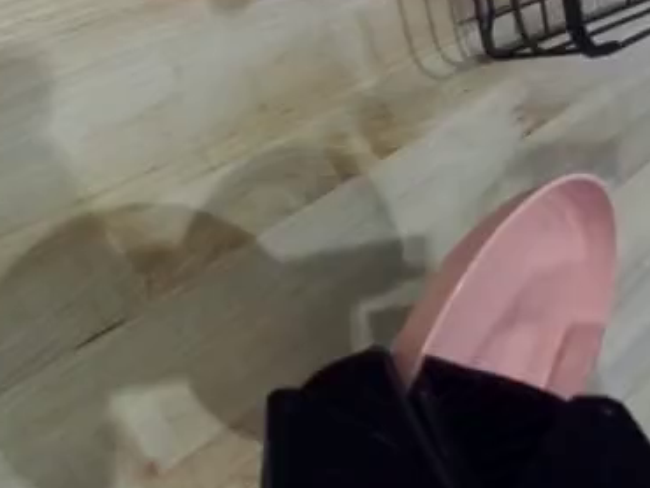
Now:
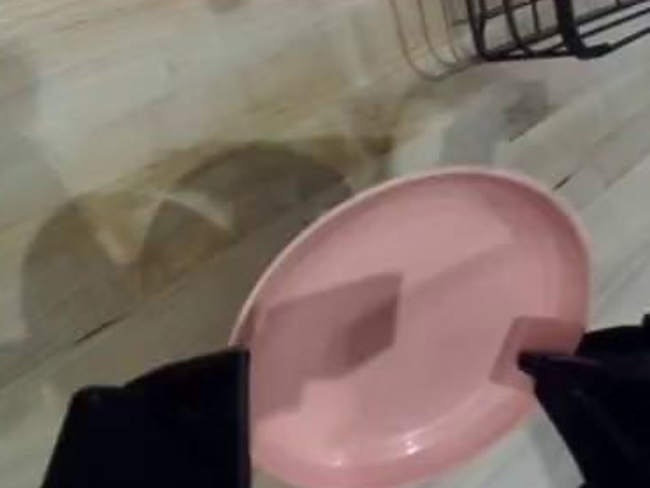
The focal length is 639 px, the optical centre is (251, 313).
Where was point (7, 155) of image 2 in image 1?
[14, 157]
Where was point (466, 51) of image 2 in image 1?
[473, 50]
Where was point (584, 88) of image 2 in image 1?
[593, 86]
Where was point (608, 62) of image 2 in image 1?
[618, 59]
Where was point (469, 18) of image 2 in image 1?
[477, 16]
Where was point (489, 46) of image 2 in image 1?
[496, 45]
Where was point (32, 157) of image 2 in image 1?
[38, 159]
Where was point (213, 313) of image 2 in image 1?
[219, 314]
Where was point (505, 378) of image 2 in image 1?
moved
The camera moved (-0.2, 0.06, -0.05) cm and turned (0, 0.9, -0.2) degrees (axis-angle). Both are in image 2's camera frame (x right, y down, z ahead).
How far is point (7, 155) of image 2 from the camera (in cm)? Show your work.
Match in image 1: (14, 157)
Lens distortion: small
Corrected for the turn = (14, 157) rotated by (0, -0.9, 0.2) degrees = (3, 155)
Parallax in x = 3 - 7 = -4 px, too small to triangulate
Estimated depth ~ 30.7 cm
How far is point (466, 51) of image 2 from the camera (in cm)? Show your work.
Match in image 1: (473, 50)
Lens distortion: small
Corrected for the turn = (473, 50) rotated by (0, -0.9, 0.2) degrees = (463, 52)
Parallax in x = 463 - 466 = -3 px, too small to triangulate
Estimated depth ~ 46.4 cm
